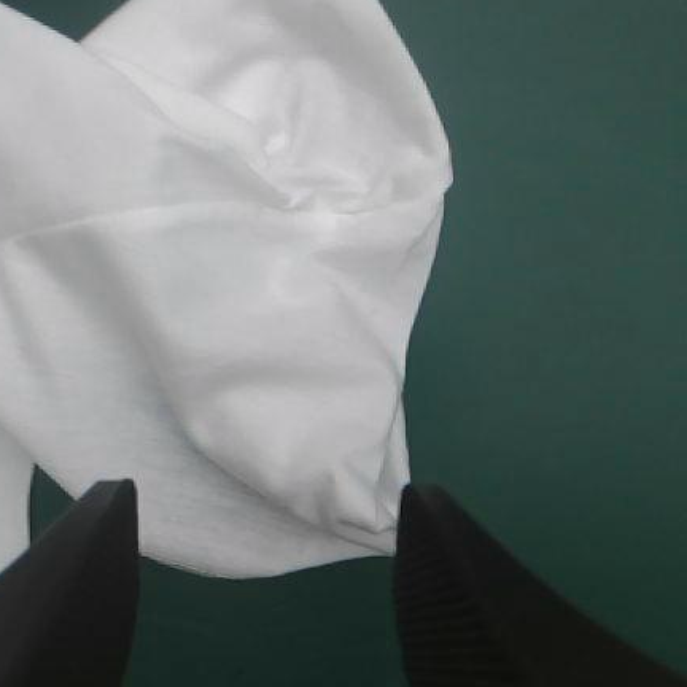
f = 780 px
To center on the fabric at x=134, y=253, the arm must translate left.
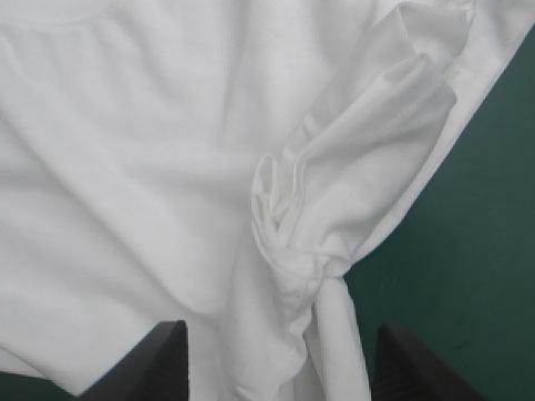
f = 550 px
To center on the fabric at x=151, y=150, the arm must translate left.
